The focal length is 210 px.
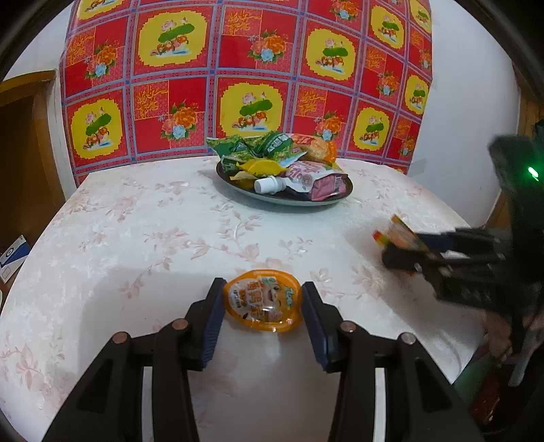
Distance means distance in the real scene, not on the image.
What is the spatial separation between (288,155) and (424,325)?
8.26 inches

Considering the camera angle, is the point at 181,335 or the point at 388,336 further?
the point at 388,336

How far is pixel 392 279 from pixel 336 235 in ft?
0.220

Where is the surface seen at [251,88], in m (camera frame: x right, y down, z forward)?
(-0.021, -0.251, 0.303)

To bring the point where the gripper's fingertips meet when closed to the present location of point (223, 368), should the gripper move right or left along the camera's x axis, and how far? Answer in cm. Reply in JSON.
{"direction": "left", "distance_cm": 2.0}

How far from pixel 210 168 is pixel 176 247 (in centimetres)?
17.6

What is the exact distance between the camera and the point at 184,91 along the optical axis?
27.3 cm

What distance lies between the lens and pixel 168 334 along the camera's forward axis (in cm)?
6.7

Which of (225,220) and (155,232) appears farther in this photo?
(225,220)

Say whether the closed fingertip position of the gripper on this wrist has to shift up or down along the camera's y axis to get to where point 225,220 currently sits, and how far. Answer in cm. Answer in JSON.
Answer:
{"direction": "up", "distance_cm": 4.5}

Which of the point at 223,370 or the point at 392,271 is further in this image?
the point at 392,271

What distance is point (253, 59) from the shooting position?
26.6 centimetres

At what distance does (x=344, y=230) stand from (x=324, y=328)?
0.456 ft

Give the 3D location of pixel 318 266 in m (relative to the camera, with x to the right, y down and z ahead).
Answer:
(0.042, 0.026, 0.153)

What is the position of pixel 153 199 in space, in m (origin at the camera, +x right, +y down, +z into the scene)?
(-0.124, -0.036, 0.210)

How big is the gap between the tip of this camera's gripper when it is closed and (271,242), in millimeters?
48

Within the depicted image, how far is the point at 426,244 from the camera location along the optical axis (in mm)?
142

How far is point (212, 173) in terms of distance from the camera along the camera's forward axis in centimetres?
27.8

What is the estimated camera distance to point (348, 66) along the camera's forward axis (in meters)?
0.299

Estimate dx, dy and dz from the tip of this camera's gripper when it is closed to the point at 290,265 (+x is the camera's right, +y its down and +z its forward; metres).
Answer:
(0.020, -0.010, 0.022)

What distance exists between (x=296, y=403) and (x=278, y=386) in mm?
13

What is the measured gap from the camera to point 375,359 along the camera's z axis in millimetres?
59

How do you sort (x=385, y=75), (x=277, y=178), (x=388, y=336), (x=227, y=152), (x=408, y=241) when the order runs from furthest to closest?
(x=385, y=75)
(x=227, y=152)
(x=277, y=178)
(x=408, y=241)
(x=388, y=336)

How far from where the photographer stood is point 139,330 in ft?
0.313

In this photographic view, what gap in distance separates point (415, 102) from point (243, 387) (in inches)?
26.42

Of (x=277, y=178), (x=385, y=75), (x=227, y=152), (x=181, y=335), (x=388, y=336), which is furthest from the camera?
(x=385, y=75)

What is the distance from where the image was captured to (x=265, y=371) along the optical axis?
0.089m
